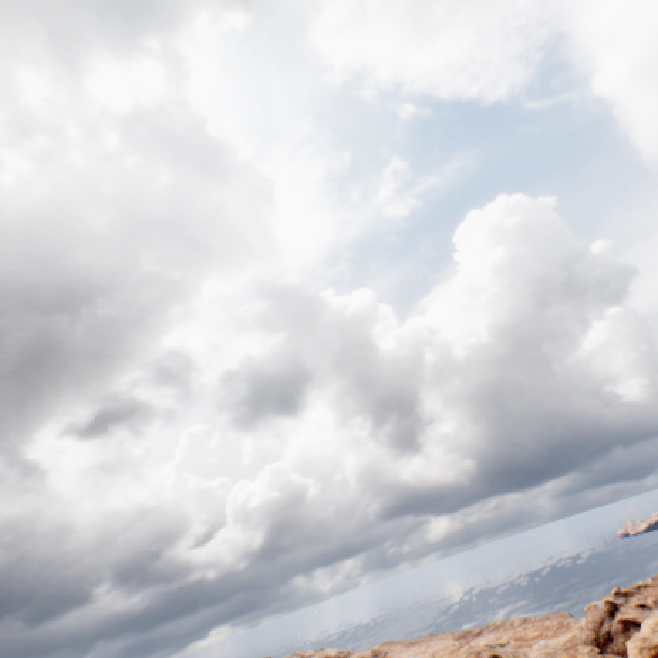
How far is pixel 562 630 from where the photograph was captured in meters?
83.0

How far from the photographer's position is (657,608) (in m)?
70.5

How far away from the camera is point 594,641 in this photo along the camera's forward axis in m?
72.0

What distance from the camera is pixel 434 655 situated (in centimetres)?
8045

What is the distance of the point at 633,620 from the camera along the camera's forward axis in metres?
67.4

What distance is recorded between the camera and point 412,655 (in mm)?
83266

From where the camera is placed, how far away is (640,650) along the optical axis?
56502mm
